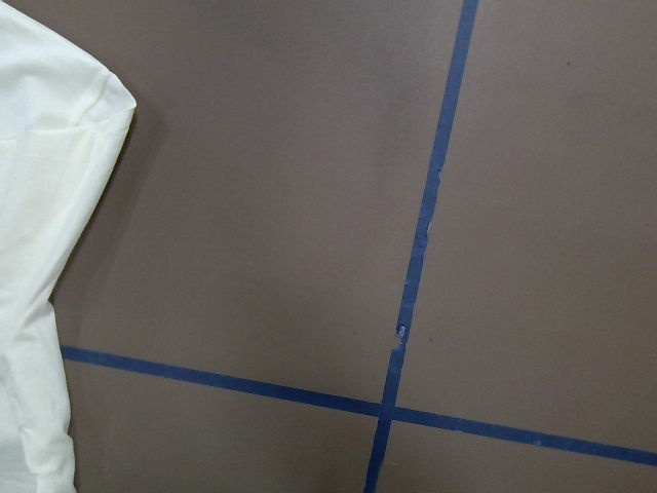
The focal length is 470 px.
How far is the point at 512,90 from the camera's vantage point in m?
0.33

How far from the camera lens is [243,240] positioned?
0.34 metres

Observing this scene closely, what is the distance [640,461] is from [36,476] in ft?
1.41

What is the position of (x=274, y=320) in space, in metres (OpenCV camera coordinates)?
(-0.039, 0.054, 0.339)

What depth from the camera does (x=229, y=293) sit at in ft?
1.11

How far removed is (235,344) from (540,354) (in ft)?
0.71

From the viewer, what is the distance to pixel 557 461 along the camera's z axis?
1.125ft

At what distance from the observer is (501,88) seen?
1.081ft

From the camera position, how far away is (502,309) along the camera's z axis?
1.107 feet

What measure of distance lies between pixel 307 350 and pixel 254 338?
0.04 m

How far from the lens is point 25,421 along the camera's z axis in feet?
1.09

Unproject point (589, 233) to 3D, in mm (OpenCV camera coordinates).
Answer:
(183, -8, 334)

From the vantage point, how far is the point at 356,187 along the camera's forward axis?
0.33m

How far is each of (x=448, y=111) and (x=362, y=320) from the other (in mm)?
159

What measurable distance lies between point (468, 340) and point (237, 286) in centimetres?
16.9

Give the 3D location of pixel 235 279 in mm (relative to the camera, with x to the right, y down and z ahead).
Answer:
(-67, 25, 337)

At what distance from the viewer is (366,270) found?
1.104ft

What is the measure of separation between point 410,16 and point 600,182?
0.18 m
